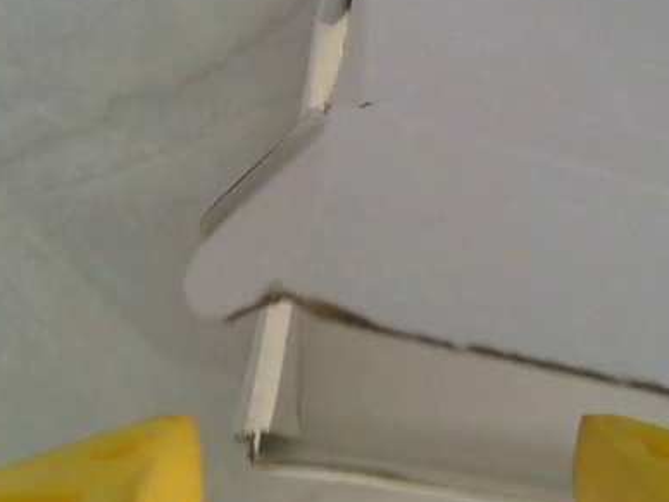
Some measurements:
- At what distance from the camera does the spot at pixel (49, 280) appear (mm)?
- 161 mm
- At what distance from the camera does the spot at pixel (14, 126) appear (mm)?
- 169 mm
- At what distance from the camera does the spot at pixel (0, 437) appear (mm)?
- 151 mm
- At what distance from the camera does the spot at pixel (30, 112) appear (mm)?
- 170 mm
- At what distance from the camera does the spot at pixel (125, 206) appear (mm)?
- 168 mm
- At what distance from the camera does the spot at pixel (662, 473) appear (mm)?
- 72 mm
